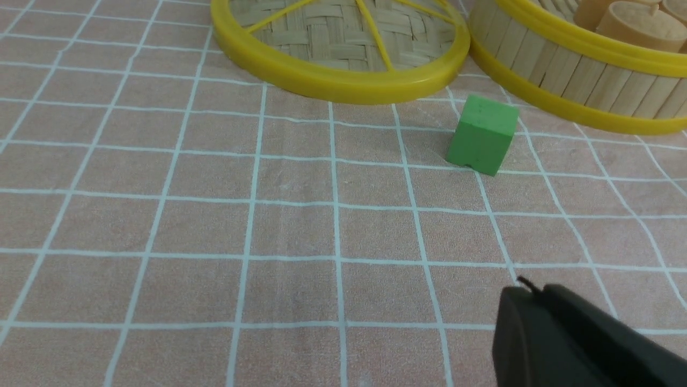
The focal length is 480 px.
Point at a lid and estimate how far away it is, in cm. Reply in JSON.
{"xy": [343, 80], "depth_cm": 33.6}
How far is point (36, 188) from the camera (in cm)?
25.2
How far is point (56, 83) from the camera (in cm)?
31.7
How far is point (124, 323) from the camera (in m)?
0.208
